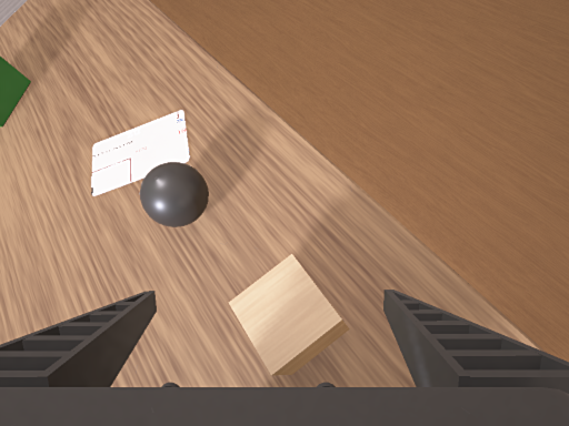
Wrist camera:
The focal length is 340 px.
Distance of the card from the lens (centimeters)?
27.9
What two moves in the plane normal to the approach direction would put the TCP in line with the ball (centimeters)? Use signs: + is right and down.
-6.0, -3.4
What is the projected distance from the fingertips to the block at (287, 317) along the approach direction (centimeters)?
0.9
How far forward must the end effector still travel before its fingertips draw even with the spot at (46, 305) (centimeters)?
8.5
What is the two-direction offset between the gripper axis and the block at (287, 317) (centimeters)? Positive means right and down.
0.8, 1.3
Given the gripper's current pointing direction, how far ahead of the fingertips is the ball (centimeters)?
6.7
